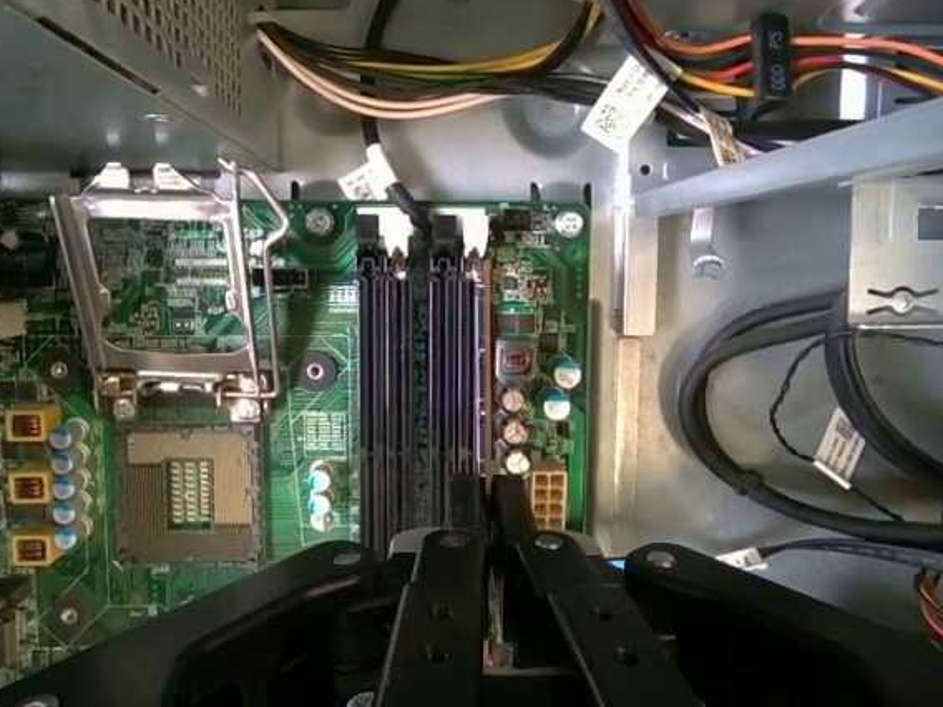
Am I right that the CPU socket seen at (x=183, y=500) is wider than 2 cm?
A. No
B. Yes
B.

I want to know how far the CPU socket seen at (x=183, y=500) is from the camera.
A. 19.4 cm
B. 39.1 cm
A.

